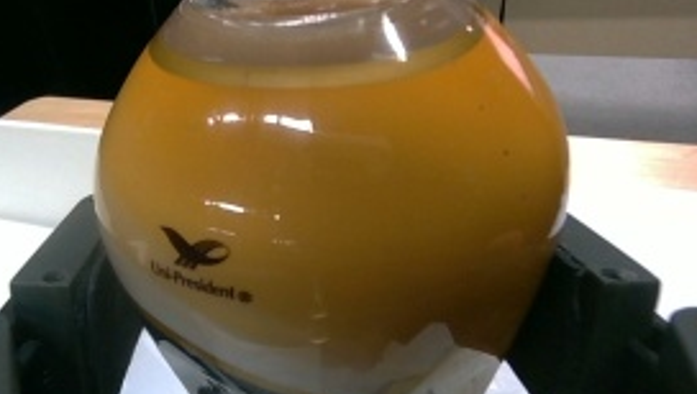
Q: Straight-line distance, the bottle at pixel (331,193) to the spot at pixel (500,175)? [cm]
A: Around 2.0 cm, point to point.
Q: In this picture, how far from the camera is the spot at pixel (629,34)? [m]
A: 1.403 m.
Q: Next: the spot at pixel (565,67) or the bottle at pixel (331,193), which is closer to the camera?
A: The bottle at pixel (331,193) is the nearer one.
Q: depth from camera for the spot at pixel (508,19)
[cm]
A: Roughly 145.5 cm.
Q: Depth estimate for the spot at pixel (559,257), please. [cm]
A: Approximately 8.5 cm.
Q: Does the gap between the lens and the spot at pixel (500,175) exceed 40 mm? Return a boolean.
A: True
